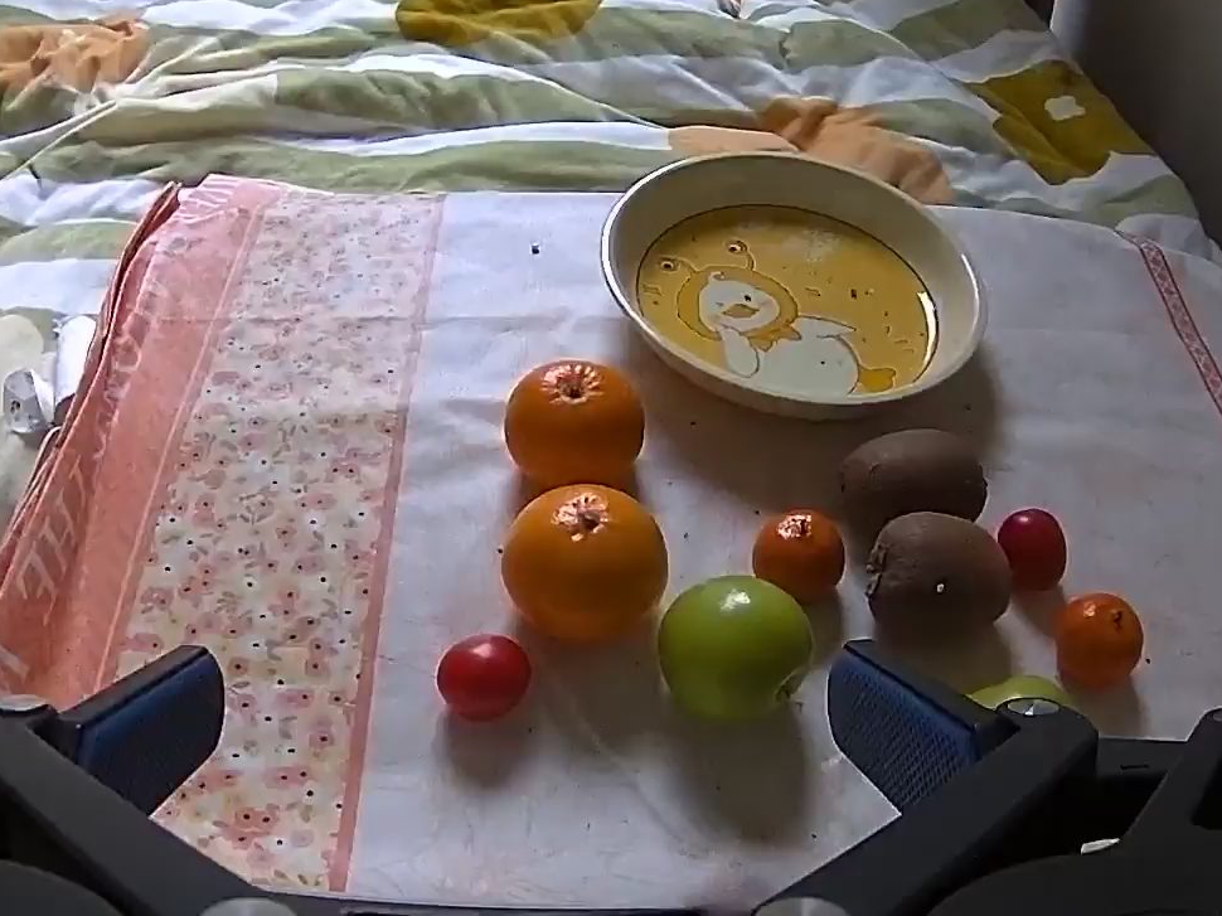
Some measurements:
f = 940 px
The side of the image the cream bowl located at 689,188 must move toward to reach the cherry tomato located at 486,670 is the left.
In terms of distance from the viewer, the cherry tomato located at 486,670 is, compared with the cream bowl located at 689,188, closer.
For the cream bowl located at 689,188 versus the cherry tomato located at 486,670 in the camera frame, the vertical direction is up.
